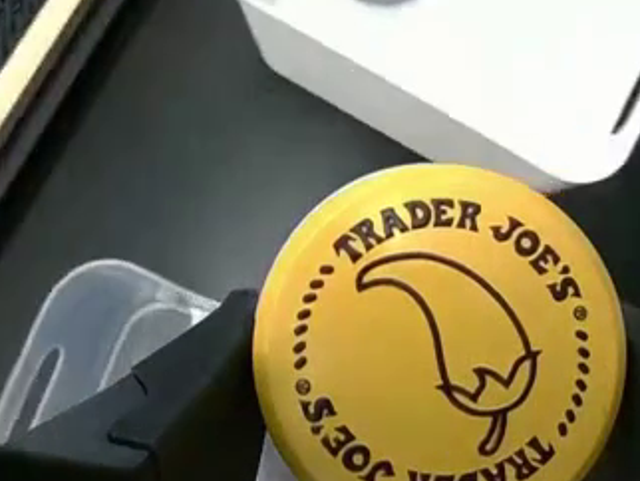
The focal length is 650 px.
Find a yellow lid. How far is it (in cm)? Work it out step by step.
Position in the image: (440, 334)
Endpoints: (255, 353), (623, 353)
Apparent size = 623 - 255 = 368 px
True size ≈ 4.7 cm
Depth = focal length · true size / apparent size = 650 · 4.7 / 368 = 8.3 cm
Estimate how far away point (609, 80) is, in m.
0.331
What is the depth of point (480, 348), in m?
0.081
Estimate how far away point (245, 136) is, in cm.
34.7
